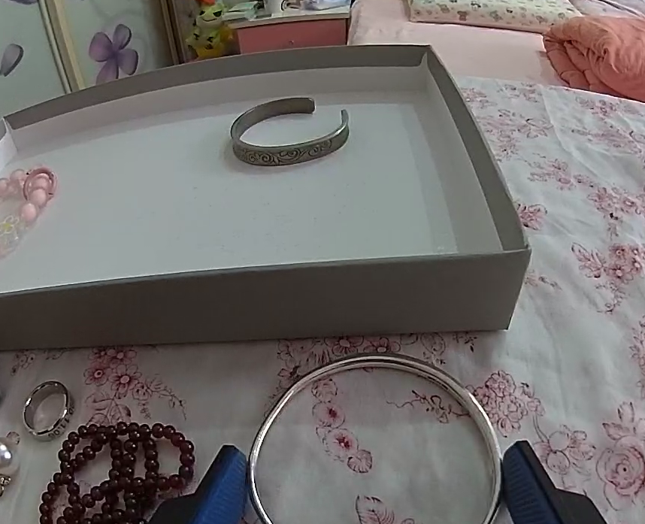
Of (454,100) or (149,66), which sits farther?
(149,66)

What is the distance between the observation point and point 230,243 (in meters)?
0.188

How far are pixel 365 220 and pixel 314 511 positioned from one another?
0.117 metres

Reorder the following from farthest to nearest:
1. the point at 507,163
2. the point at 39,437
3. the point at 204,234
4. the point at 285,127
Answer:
the point at 285,127 → the point at 507,163 → the point at 204,234 → the point at 39,437

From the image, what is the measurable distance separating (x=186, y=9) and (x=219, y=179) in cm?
203.3

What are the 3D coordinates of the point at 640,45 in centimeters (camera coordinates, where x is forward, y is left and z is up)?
(78.9, -68.8, 53.2)

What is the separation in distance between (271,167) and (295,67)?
9.7cm

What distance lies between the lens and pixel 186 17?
185.6 centimetres

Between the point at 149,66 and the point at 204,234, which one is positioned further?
the point at 149,66

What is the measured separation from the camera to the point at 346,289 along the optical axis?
0.129 metres

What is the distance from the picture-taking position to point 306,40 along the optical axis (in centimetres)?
172.1

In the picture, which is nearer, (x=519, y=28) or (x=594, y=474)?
(x=594, y=474)

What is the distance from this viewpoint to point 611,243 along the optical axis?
17.1 centimetres

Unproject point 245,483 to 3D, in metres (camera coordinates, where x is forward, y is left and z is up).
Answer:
(0.111, 0.022, -0.057)

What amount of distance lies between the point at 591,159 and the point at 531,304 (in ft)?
0.418

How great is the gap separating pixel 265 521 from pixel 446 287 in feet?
0.264

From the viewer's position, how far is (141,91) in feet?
0.961

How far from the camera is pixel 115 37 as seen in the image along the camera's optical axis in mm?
1555

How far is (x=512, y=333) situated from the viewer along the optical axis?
0.143 m

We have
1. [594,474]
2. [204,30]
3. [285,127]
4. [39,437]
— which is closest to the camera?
[594,474]

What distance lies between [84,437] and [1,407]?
4.9 centimetres

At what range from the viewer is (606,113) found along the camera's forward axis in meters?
0.272

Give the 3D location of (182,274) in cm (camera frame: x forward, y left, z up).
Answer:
(12.7, 3.9, -0.3)
